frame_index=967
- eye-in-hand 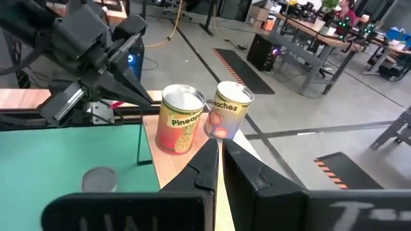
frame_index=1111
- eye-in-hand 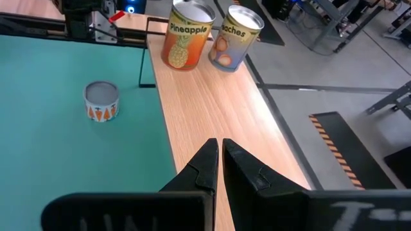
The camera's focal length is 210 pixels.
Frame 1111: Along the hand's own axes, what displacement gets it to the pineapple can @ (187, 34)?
Left 3.8 centimetres; up 5.6 centimetres; forward 23.8 centimetres
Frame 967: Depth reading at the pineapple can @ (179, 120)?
Around 31.3 centimetres
